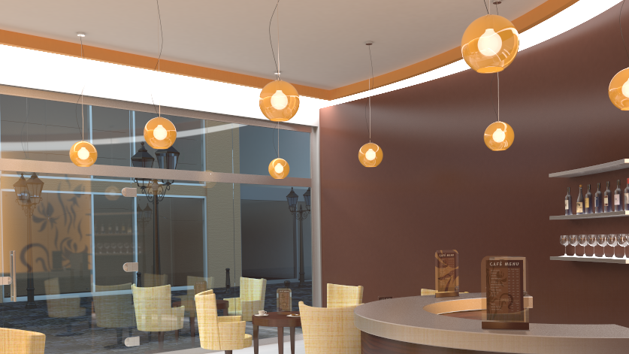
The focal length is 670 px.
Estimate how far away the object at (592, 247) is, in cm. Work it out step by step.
Endpoints: (593, 234), (589, 256)
Actual span ≈ 22.3 cm
Span in pixels = √((593 − 589)² + (256 − 234)²) = 22 px
Distance from the camera = focal length × actual span / span in pixels = 670 × 22.3 / 22 = 679.1 cm
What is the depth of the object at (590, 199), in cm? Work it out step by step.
Endpoints: (589, 184), (589, 213)
Actual span ≈ 28.8 cm
Span in pixels = 213 − 184 = 29 px
Distance from the camera = focal length × actual span / span in pixels = 670 × 28.8 / 29 = 665.4 cm
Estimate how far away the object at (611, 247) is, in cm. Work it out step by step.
Endpoints: (612, 233), (609, 257)
Actual span ≈ 22.7 cm
Span in pixels = √((612 − 609)² + (257 − 233)²) = 24 px
Distance from the camera = focal length × actual span / span in pixels = 670 × 22.7 / 24 = 633.7 cm
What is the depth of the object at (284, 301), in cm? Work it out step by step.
Endpoints: (283, 287), (284, 311)
Actual span ≈ 30.1 cm
Span in pixels = √((284 − 283)² + (311 − 287)²) = 24 px
Distance from the camera = focal length × actual span / span in pixels = 670 × 30.1 / 24 = 840.3 cm
